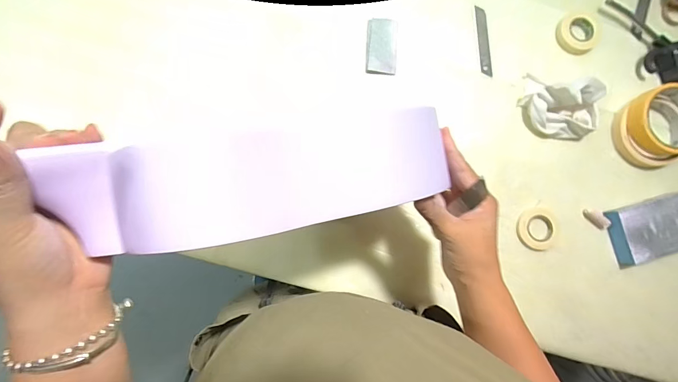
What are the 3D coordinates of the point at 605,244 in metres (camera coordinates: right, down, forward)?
(0.350, 0.070, 0.463)

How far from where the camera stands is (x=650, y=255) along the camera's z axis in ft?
1.44

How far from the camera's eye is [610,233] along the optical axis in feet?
1.51

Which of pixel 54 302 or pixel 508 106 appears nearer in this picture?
pixel 54 302

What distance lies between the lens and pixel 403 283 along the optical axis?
44.8 centimetres

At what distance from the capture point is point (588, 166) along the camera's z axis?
47.7 centimetres

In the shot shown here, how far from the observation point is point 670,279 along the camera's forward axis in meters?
0.46

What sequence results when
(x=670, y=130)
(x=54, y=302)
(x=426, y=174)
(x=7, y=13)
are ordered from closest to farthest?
(x=54, y=302)
(x=426, y=174)
(x=7, y=13)
(x=670, y=130)

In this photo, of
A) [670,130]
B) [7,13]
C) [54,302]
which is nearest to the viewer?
[54,302]

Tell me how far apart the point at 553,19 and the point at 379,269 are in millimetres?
421

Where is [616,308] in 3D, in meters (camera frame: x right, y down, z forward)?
(0.361, 0.153, 0.459)

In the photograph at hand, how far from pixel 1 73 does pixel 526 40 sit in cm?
67.4

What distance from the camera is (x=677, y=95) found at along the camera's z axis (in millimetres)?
468

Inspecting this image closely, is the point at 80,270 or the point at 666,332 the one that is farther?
the point at 666,332

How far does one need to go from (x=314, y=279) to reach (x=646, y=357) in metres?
0.44

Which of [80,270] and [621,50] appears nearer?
[80,270]

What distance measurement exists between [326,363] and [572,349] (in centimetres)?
40.8

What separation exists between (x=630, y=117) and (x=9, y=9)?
805 mm

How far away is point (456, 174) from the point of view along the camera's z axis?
0.32 metres

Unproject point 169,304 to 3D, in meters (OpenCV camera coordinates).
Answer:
(-0.336, 0.227, 0.694)

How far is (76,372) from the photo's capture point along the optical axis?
0.678ft

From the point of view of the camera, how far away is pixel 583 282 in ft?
1.51

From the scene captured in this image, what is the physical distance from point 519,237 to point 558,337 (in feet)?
0.44
